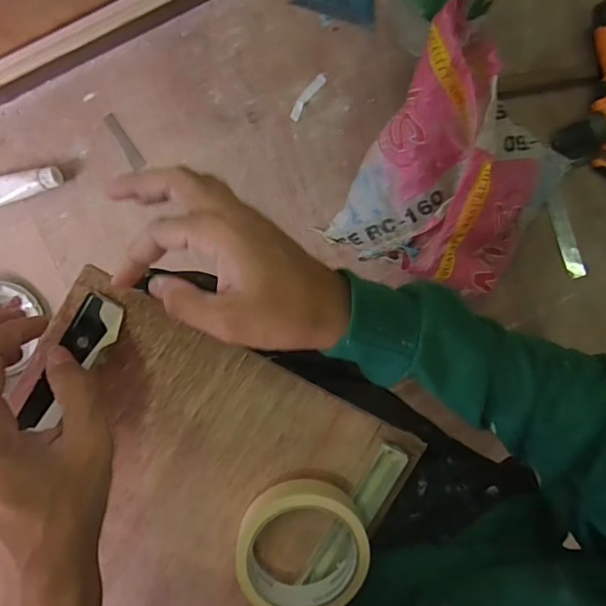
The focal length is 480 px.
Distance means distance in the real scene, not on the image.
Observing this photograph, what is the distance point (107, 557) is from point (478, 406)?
28.8 centimetres

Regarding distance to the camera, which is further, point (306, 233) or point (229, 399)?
point (306, 233)

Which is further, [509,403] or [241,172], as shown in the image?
[241,172]

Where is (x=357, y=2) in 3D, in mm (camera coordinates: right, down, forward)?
(84, -460, 734)

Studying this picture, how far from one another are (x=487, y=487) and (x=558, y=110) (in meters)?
0.61

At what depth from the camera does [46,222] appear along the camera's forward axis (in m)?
0.78

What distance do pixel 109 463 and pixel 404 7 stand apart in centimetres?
75.2

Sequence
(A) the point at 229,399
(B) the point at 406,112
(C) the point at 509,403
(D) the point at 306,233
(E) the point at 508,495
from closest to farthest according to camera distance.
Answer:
(C) the point at 509,403, (A) the point at 229,399, (E) the point at 508,495, (B) the point at 406,112, (D) the point at 306,233

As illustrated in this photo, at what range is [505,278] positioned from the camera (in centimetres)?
77.2

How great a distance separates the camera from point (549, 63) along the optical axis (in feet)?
2.41

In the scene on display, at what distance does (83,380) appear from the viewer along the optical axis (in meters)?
0.27

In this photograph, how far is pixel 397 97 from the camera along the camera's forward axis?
2.456ft

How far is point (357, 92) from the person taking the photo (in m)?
0.75

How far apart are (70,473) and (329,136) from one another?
63.9 centimetres

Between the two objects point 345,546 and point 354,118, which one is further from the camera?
point 354,118

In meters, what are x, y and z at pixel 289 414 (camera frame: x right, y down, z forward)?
(-0.010, 0.084, 0.365)

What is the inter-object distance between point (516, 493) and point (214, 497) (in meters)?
0.25

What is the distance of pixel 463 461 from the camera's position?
44.0 cm

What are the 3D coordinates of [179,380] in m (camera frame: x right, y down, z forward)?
(-0.087, 0.055, 0.347)

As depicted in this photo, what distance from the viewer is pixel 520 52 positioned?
0.75 meters

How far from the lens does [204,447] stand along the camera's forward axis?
1.169 feet

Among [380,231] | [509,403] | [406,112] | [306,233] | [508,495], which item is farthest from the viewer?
[306,233]

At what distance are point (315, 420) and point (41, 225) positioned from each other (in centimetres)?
63.2
